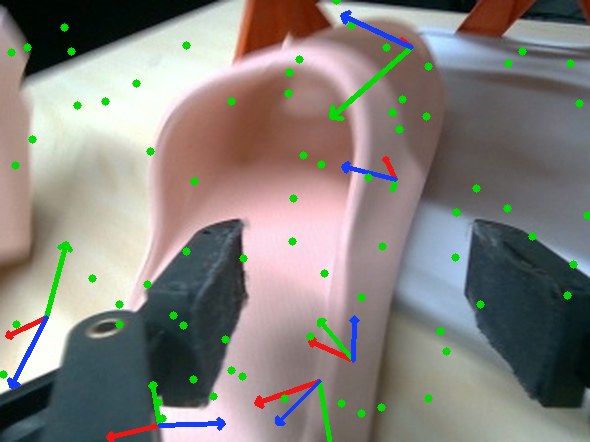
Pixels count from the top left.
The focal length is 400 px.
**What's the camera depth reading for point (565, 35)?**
290 mm

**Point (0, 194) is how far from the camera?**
207 mm

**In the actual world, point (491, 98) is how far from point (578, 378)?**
219 mm

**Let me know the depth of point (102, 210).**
246 mm

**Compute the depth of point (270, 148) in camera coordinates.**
197 mm

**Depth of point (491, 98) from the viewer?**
244 mm

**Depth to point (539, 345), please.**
69 mm

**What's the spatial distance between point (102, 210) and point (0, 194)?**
50 mm

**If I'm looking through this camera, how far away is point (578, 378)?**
67 mm

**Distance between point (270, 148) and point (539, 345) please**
151 mm

